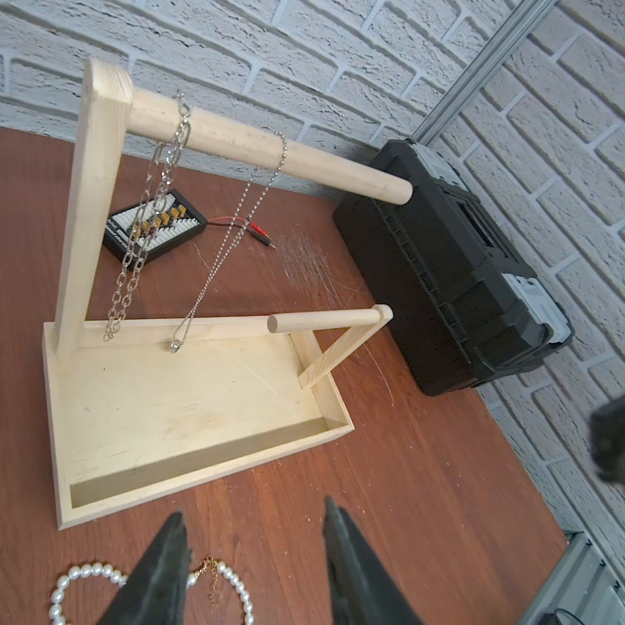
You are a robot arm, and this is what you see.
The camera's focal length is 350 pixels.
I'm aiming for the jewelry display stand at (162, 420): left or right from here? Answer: left
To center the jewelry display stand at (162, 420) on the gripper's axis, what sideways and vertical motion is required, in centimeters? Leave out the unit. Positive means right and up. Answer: [-9, -14]
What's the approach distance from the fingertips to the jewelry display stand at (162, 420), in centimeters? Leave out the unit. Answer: 20
